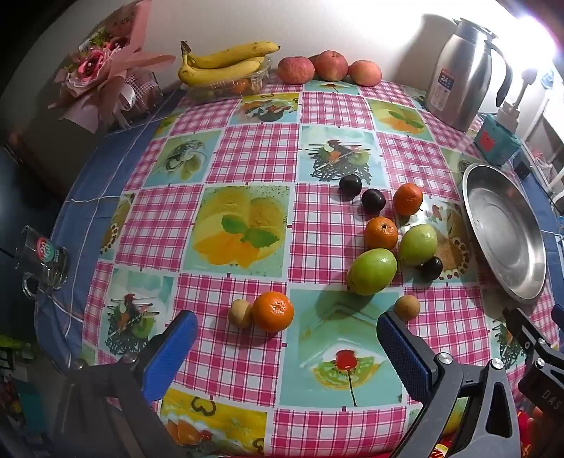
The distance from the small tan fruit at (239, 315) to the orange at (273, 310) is 0.033 metres.
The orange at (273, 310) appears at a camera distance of 0.171 metres.
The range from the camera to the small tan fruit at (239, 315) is 0.181 metres.
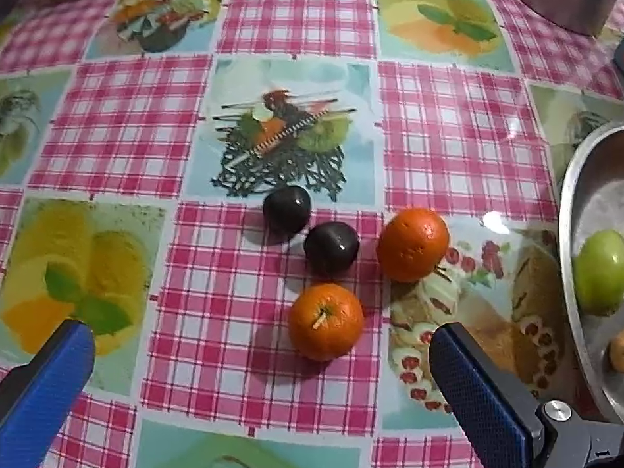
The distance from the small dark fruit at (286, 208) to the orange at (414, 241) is 0.070 metres.
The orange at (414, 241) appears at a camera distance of 0.178 metres.
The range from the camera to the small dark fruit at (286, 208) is 0.214 metres.
